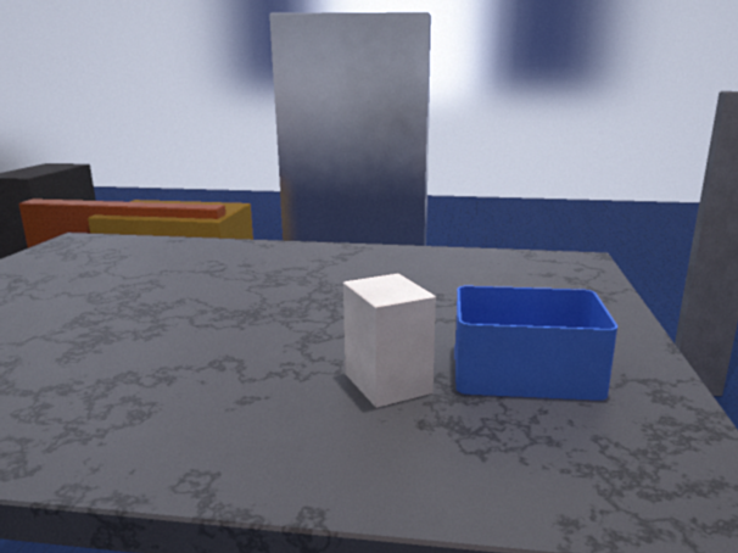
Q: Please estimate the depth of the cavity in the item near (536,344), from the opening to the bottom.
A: 6 cm
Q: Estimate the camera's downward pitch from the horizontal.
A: 18 degrees
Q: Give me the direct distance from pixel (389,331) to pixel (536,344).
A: 11 cm
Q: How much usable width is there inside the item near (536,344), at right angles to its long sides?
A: 9 cm
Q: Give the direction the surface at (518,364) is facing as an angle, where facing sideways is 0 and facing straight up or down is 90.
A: 0 degrees
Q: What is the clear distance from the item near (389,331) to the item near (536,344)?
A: 2 cm
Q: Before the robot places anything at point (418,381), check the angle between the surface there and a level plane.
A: 90 degrees
